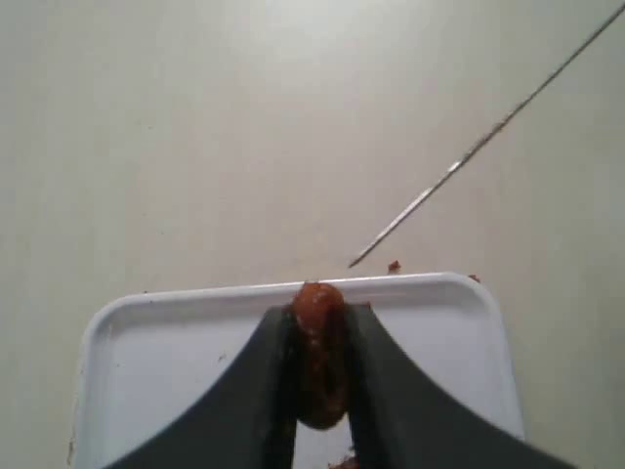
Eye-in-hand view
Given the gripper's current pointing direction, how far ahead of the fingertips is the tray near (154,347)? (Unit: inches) 6.2 inches
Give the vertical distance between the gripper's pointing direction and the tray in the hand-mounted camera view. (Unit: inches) down by 4.6 inches
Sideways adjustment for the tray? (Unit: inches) left by 4.0 inches
